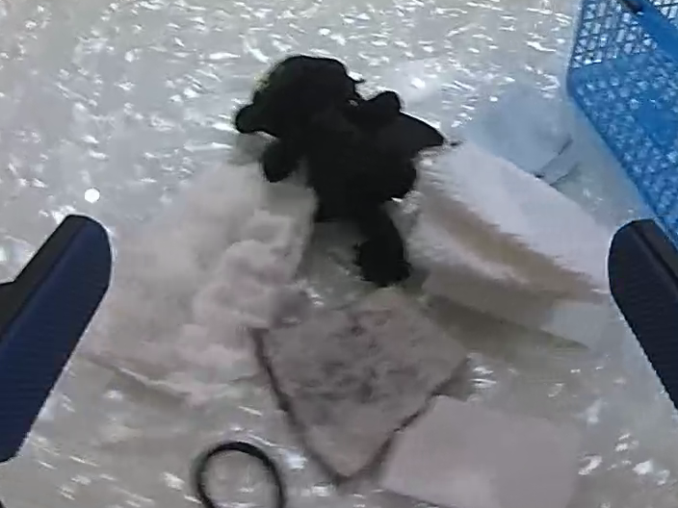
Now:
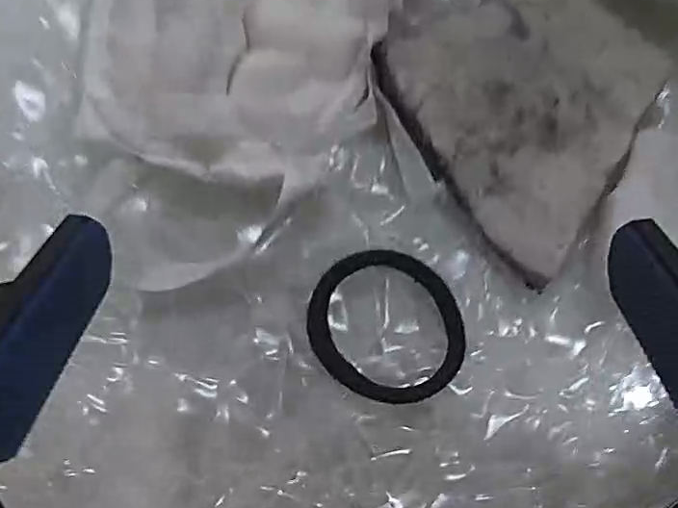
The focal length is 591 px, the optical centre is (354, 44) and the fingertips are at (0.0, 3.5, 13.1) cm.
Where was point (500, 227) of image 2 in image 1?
[318, 444]
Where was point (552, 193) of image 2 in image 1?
[359, 429]
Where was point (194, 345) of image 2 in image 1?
[126, 474]
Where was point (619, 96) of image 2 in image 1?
[424, 374]
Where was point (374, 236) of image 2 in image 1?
[244, 435]
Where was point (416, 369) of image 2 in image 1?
out of view
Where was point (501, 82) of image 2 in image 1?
[335, 360]
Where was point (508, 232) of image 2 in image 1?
[323, 447]
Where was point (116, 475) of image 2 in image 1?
out of view
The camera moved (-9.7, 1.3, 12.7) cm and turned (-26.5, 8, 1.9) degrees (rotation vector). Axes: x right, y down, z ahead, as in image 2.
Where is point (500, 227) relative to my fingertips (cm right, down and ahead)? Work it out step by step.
Match in image 1: (318, 444)
Lens distortion: large, but it mostly cancels out here
Without the rotation = (318, 444) rotated by (26.5, -8, -1.9) degrees = (253, 128)
Parallax in x = 253 − 500 = -247 px
Pixels from centre = 253 − 354 = -101 px
Depth = (focal length × move right − pixels from centre × move ahead) ÷ parallax = (591 × (-9.7) − (-101) × 12.7) ÷ (-247) = (-5732.7 − (-1282.7)) ÷ (-247) = -4450 ÷ (-247) = 18.0 cm
Right of the camera ≈ 4.7 cm
Down from the camera ≈ 5.9 cm
From the fingertips = (right, down, depth) − fingertips = (4.7, 5.9, 18.0) − (0.0, 3.5, 13.1) = (4.7, 2.4, 4.9) cm
Between the fingers? no
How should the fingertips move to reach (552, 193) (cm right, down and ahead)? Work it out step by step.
Match in image 1: (359, 429)
Lens distortion: large, but it mostly cancels out here
Without the rotation = (359, 429) rotated by (26.5, -8, -1.9) degrees = (287, 114)
Parallax in x = 287 − 552 = -265 px
Pixels from centre = 287 − 354 = -67 px
Depth = (focal length × move right − pixels from centre × move ahead) ÷ parallax = (591 × (-9.7) − (-67) × 12.7) ÷ (-265) = (-5732.7 − (-850.9)) ÷ (-265) = -4881.8 ÷ (-265) = 18.4 cm
Right of the camera ≈ 6.6 cm
Down from the camera ≈ 4.9 cm
From the fingertips = (right, down, depth) − fingertips = (6.6, 4.9, 18.4) − (0.0, 3.5, 13.1) = (6.6, 1.4, 5.3) cm
Between the fingers? no
